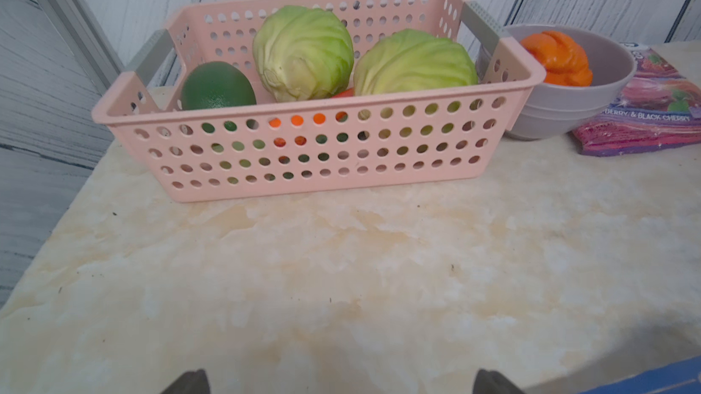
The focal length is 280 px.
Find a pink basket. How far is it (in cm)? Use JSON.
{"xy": [416, 136], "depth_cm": 19.9}
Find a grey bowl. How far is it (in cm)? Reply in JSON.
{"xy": [557, 108], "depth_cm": 22.1}
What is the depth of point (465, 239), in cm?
20.3
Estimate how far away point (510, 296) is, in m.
0.178
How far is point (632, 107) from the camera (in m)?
0.250
